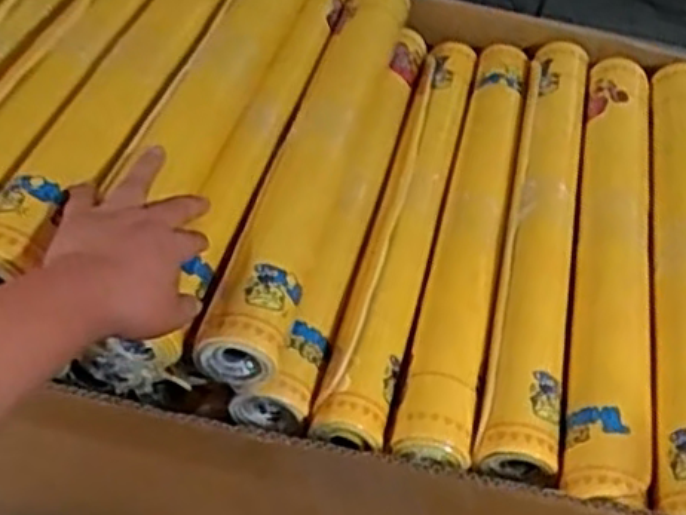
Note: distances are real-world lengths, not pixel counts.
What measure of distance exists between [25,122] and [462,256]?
16.01 inches

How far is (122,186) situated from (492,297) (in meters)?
0.31

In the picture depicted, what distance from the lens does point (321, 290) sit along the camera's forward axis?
74.2cm

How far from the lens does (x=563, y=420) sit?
2.226 ft

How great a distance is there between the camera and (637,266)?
0.78 m

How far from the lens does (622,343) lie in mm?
730

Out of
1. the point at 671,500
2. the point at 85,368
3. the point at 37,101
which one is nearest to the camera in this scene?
the point at 671,500

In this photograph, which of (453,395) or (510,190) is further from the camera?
(510,190)

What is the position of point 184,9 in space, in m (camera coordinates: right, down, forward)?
(-0.151, -0.237, 0.882)

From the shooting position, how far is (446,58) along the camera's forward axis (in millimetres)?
975

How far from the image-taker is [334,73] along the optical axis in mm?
873

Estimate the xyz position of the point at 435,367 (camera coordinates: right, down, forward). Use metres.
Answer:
(0.072, 0.085, 0.711)

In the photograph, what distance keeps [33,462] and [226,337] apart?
182 mm

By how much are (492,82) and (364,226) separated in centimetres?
24.4

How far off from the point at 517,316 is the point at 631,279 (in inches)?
4.24

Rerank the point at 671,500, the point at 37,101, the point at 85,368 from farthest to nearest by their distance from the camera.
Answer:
the point at 37,101 > the point at 85,368 > the point at 671,500

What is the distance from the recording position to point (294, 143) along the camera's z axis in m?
0.82

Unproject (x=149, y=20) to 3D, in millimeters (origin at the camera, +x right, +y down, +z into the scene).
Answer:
(-187, -229, 894)

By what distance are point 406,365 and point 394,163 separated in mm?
233

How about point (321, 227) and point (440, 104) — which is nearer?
point (321, 227)

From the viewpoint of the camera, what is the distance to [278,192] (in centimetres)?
78.5

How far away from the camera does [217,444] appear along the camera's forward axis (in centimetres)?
62.0

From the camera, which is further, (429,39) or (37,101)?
(429,39)
